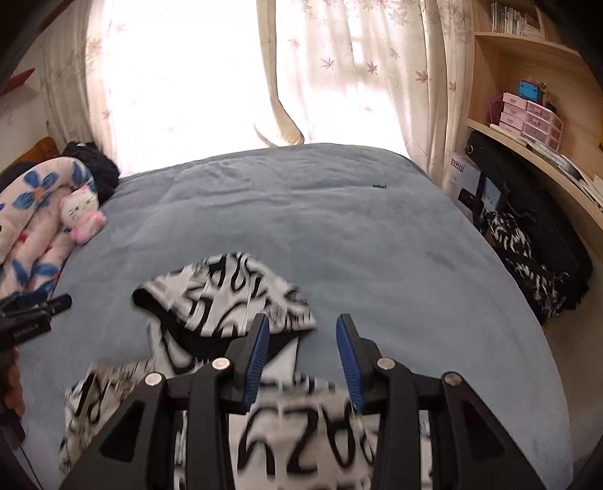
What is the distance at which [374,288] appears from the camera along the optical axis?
41.6 centimetres

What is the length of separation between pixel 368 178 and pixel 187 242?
57.0cm

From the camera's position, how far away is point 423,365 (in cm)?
30.3

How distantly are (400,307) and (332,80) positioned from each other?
0.938 m

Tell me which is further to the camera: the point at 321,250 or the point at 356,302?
the point at 321,250

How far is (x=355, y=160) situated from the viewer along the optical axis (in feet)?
2.610

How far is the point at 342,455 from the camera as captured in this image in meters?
0.218

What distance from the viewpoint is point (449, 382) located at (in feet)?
0.212

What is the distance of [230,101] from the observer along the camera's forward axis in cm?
78.3

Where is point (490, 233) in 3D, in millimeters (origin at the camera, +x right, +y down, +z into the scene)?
(740, -104, 681)

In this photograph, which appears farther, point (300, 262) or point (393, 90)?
point (393, 90)

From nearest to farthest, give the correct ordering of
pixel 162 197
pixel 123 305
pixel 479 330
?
pixel 479 330
pixel 123 305
pixel 162 197

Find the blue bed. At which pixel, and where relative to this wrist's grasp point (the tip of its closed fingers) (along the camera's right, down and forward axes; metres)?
(301, 210), offset (-0.002, -0.161, 0.450)

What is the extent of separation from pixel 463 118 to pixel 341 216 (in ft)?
2.826

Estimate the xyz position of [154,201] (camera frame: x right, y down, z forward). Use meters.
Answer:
(-0.534, -0.211, 0.691)

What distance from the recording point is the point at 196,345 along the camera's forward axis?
31.9 cm

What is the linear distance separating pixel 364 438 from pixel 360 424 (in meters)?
0.022

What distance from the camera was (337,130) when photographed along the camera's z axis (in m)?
0.924

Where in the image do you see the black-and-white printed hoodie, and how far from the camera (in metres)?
(225, 297), 0.384 metres
